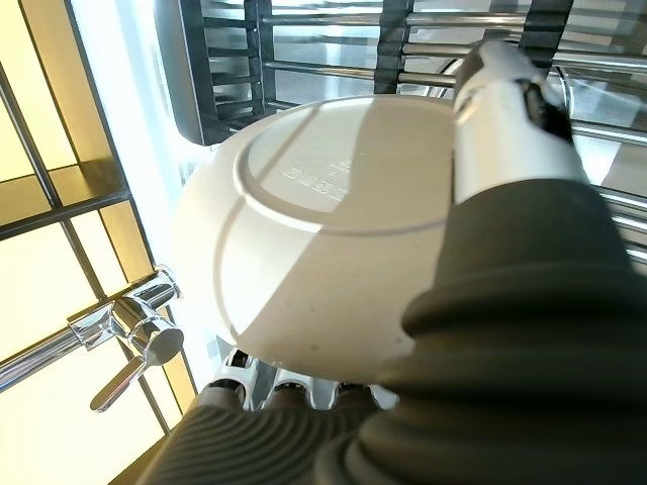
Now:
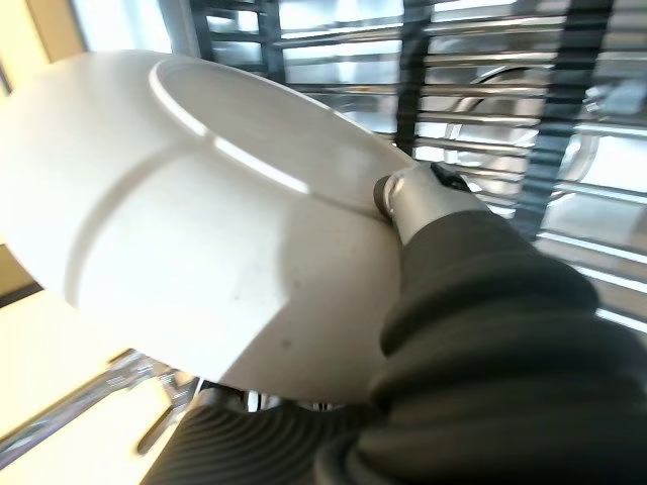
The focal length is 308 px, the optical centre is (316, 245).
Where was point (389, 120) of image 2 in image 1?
[366, 81]
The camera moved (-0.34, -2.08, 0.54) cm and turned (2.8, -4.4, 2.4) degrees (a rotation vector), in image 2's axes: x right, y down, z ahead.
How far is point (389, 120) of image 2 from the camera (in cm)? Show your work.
In image 1: (366, 81)
Lens distortion: small
Corrected for the turn = (366, 81) rotated by (-2.8, 4.4, -2.4) degrees = (382, 95)
Disparity in y = 95 - 120 = -25 px
Pixels from centre = 95 - 245 = -150 px
Depth = (focal length × move down - pixels from centre × move ahead) / disparity = (308 × (-2.08) - (-150) × 0.54) / (-25) = (-640.64 - (-81)) / (-25) = -559.64 / (-25) = 22.4 cm
